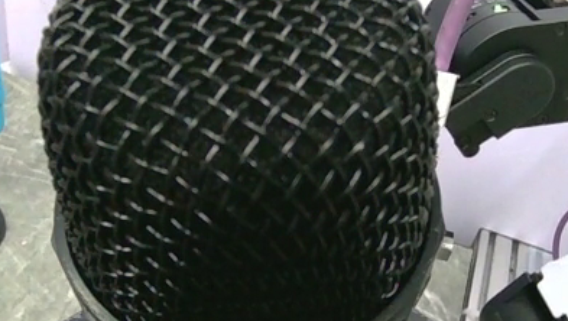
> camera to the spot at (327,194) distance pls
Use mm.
61
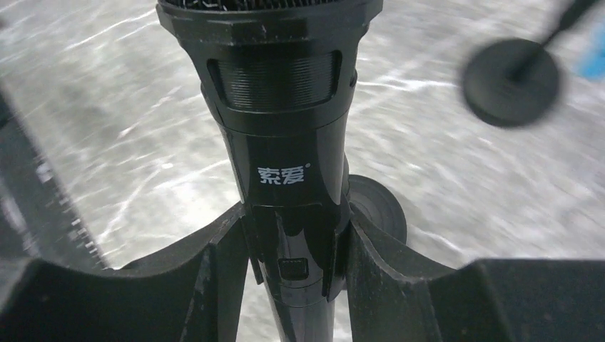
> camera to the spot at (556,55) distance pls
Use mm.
360
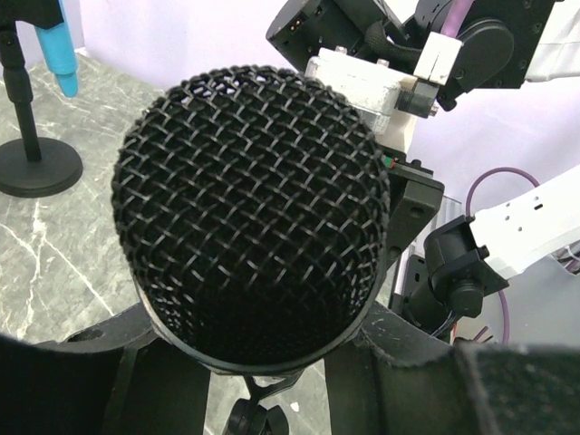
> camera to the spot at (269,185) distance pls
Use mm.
65
